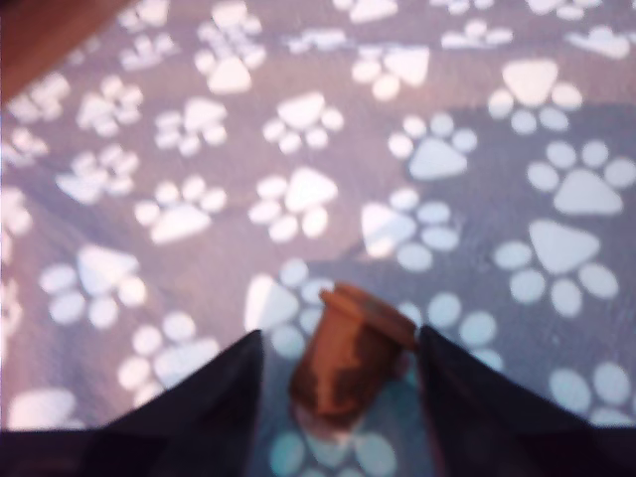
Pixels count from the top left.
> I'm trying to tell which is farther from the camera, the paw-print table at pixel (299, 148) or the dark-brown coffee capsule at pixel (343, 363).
paw-print table
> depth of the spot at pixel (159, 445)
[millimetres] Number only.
72
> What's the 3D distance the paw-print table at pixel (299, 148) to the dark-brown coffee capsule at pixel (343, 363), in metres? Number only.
0.096
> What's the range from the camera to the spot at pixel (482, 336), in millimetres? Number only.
134
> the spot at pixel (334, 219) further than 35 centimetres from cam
No
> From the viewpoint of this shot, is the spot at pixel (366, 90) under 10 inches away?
Yes
